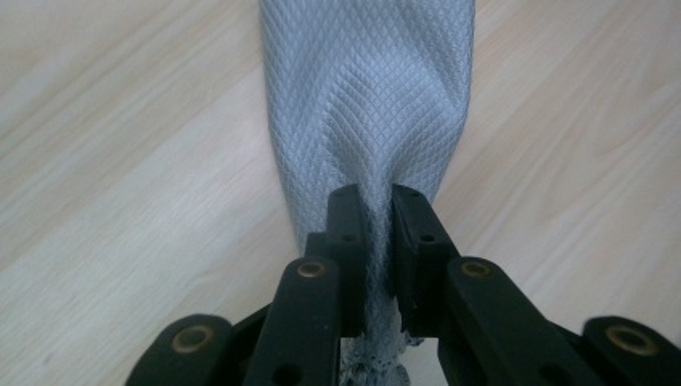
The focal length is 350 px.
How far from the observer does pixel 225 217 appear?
0.395 ft

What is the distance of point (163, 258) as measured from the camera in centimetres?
11.6

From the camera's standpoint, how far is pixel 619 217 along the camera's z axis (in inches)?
5.67

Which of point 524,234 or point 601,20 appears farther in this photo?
point 601,20

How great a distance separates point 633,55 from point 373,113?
14.2 cm

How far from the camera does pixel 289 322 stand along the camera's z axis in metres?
0.06

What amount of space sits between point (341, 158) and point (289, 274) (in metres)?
0.04

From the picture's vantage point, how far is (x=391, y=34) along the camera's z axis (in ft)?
0.34

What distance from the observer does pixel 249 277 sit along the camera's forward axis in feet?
0.39

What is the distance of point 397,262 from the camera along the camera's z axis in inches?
3.44

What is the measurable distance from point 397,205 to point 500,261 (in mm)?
67

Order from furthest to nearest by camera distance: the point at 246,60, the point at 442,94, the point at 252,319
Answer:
1. the point at 246,60
2. the point at 442,94
3. the point at 252,319

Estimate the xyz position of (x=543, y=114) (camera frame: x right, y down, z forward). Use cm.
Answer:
(8.5, -3.3, 14.6)

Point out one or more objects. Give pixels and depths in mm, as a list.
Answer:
- cloth (370,105): 100 mm
- worktop (121,161): 118 mm

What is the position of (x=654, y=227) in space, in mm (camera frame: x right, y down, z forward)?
(132, 14, 146)

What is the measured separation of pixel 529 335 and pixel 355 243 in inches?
1.38

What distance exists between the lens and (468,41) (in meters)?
0.12

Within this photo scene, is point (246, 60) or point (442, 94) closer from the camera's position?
point (442, 94)
